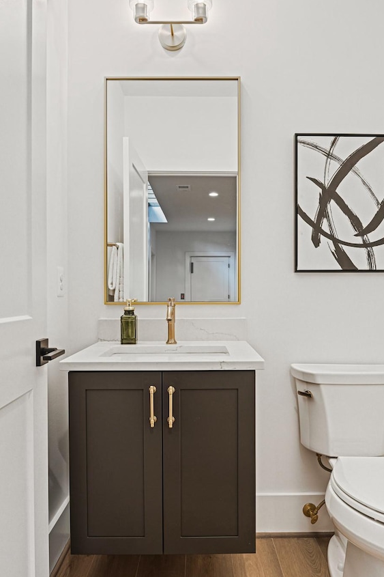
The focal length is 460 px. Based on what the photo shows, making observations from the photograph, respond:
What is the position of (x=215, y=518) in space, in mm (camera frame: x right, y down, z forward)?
(77, 760, 1495)

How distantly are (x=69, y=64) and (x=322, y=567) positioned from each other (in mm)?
2363

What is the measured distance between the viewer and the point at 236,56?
2.06 m

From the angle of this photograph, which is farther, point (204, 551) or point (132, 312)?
point (132, 312)

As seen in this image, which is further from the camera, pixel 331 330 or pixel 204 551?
pixel 331 330

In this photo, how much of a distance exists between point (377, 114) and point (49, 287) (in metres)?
1.62

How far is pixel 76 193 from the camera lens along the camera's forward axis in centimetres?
207

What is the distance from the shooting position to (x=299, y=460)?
204 centimetres

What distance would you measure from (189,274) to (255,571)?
1226 millimetres

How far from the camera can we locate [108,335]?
205 centimetres

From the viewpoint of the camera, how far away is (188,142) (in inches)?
81.0

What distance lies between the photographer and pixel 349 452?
5.99 feet

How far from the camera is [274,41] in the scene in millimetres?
2056

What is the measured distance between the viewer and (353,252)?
2.03 meters

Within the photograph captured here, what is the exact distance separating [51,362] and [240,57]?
61.6 inches

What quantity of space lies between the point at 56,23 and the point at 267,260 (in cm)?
133

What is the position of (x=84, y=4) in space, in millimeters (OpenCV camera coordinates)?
(-480, -1265, 2059)

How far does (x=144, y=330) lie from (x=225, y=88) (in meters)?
1.14

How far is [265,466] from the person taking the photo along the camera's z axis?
205cm

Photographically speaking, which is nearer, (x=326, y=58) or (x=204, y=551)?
(x=204, y=551)

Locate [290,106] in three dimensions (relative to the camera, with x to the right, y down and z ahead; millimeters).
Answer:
(443, -820, 2054)
